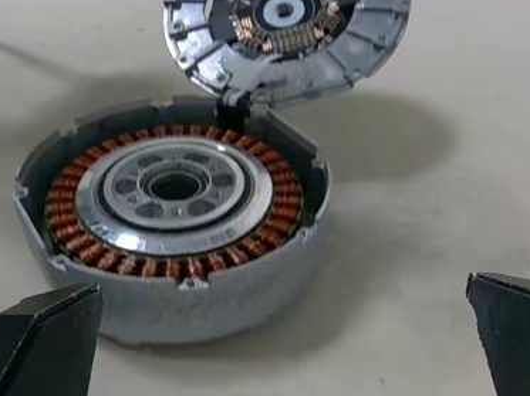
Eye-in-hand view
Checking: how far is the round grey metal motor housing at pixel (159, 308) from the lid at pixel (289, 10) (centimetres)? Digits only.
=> 13.5
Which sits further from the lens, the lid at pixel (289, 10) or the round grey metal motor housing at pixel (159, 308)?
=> lid
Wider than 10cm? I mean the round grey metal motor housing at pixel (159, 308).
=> Nope
